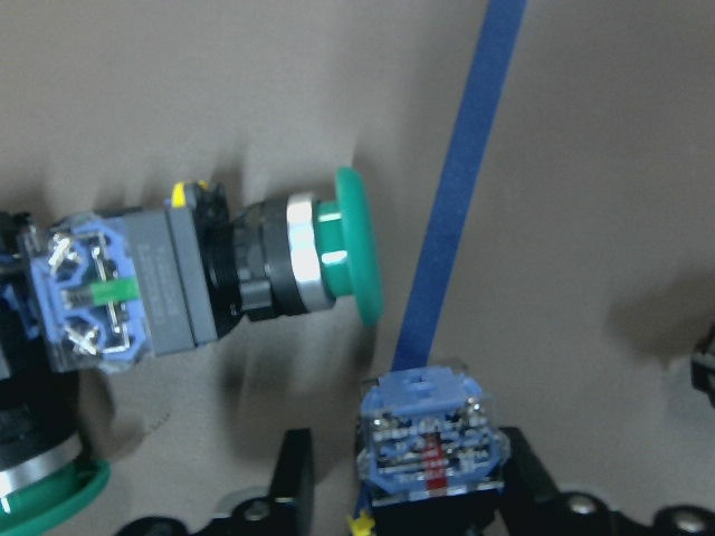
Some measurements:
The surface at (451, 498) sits 11.2 centimetres from the camera.
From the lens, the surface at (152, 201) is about 14.3 centimetres away.
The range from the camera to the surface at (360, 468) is 12.7 centimetres.
